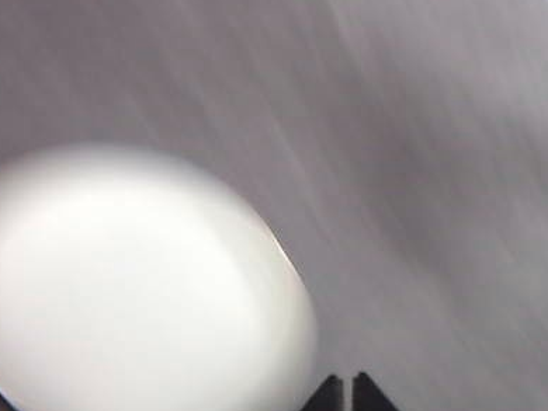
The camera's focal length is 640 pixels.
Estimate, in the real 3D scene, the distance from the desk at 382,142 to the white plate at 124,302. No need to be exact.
roughly 12 in
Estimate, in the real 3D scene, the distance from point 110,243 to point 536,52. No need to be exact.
roughly 24 in
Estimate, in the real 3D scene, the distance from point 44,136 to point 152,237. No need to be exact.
roughly 5 in
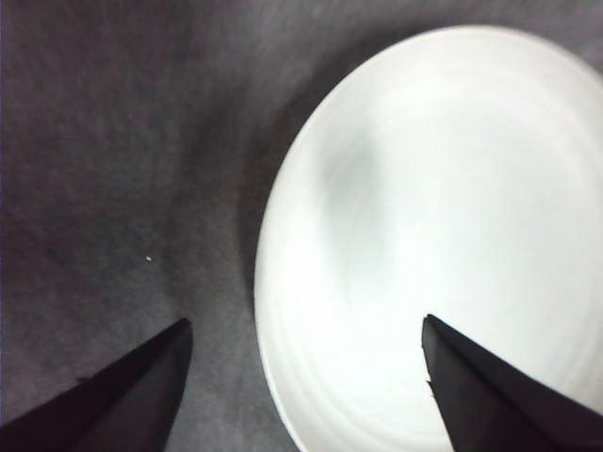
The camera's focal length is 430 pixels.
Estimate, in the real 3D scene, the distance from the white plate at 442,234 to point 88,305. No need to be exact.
roughly 6 in
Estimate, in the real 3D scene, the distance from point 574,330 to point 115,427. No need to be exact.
roughly 9 in
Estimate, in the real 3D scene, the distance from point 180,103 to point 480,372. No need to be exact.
roughly 5 in
